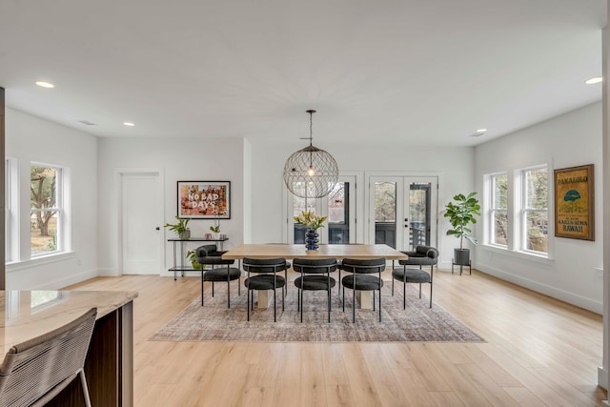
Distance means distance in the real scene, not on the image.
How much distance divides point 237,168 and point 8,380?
4932 mm

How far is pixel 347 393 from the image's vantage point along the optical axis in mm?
2166

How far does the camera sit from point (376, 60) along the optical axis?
8.59 ft

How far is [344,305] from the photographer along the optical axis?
398cm

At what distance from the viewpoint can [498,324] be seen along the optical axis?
3.42m

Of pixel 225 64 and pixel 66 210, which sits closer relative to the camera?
pixel 225 64

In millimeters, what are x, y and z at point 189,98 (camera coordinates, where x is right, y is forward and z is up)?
(-1408, 3574, 1275)

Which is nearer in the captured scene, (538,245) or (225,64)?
(225,64)

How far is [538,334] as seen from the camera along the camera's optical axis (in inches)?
124

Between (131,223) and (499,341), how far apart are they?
243 inches

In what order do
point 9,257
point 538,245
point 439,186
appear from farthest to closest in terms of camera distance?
1. point 439,186
2. point 538,245
3. point 9,257

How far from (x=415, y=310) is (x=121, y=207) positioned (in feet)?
18.1

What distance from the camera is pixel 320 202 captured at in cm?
645

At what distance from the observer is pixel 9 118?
156 inches

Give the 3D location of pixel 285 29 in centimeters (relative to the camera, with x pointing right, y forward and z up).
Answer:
(-14, 216, 128)

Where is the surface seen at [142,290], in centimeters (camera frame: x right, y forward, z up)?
(-264, 478, -141)

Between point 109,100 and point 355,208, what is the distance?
474cm

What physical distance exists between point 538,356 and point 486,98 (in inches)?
110

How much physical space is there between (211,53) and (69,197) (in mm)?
4315

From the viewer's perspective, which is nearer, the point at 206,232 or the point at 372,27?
the point at 372,27

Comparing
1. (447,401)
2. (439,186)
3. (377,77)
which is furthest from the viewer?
(439,186)

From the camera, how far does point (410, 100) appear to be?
362 cm

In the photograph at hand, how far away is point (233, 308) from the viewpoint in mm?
3893
